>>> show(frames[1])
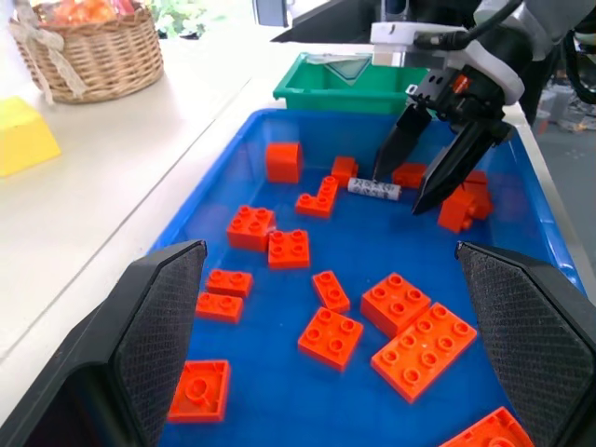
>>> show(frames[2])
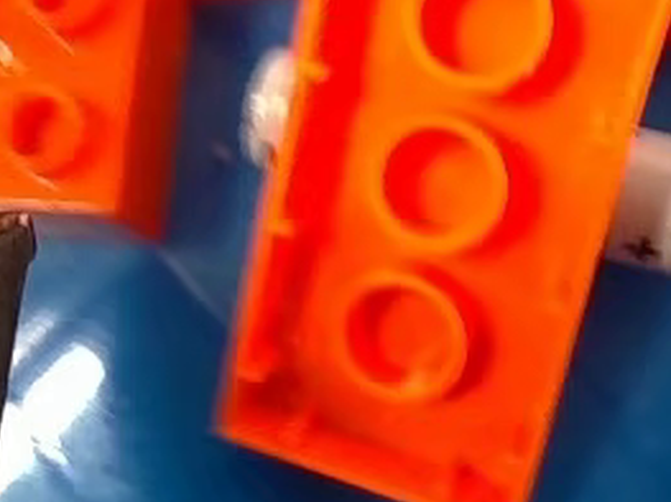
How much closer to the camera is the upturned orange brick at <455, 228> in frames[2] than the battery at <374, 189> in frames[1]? 0.216 metres
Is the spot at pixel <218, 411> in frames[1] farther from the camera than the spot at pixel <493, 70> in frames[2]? Yep
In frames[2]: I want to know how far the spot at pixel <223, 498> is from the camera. 0.114 metres
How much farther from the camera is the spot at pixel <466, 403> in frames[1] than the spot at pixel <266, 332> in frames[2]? 0.087 metres
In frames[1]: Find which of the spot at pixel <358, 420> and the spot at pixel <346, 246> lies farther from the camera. The spot at pixel <346, 246>
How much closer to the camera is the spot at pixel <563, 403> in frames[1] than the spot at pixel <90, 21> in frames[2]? 0.048 metres
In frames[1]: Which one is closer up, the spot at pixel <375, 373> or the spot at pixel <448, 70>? The spot at pixel <375, 373>
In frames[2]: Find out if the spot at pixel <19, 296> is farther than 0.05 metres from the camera Yep
